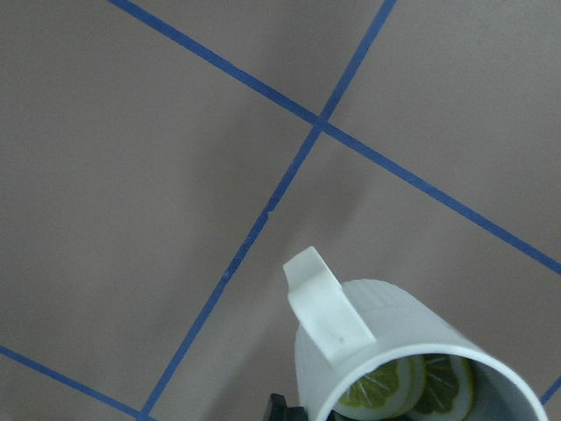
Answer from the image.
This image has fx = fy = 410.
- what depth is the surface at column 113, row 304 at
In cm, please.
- 44.6 cm
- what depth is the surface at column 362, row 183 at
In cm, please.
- 41.3 cm
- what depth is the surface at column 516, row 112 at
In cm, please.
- 39.5 cm
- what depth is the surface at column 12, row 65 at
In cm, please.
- 38.5 cm
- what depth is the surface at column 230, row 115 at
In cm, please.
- 39.6 cm
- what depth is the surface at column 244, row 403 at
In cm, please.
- 47.7 cm
